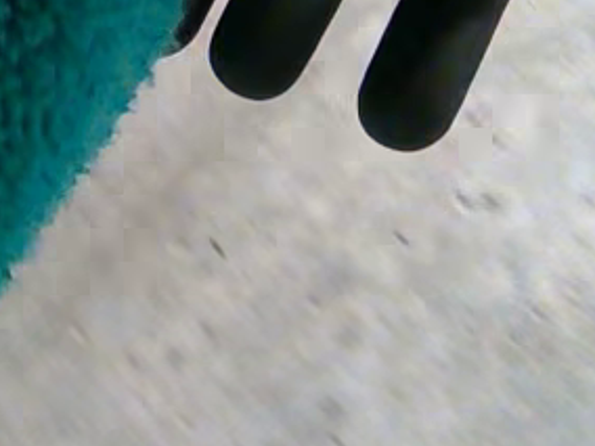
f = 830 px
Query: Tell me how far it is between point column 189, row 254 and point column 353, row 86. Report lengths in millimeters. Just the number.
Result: 169
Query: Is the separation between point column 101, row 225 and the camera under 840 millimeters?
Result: Yes.
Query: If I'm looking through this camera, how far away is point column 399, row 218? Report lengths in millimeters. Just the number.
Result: 582
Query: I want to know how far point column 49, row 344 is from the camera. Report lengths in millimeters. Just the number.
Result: 566
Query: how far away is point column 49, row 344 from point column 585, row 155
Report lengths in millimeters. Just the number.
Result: 385
